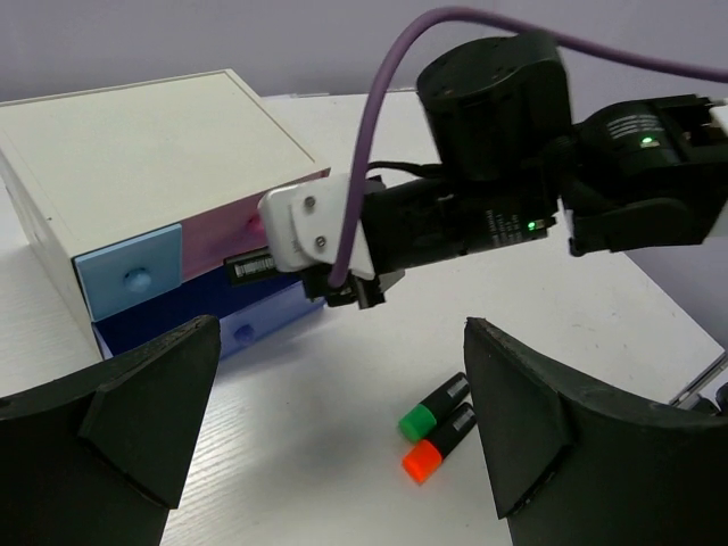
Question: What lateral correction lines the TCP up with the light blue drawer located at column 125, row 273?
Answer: Close to 166mm to the left.

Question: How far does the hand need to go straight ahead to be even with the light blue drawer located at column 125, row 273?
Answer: About 128mm along the axis.

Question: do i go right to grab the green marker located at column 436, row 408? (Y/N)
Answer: Y.

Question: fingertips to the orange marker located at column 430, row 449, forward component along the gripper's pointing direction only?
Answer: Around 63mm to go.

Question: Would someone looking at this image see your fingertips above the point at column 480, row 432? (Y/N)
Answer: Y.

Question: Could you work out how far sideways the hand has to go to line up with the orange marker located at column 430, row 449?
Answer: Estimate: 78mm to the right.

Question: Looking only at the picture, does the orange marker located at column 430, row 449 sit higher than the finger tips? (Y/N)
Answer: N.

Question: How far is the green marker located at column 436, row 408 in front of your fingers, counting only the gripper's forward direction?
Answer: Around 106mm to go.

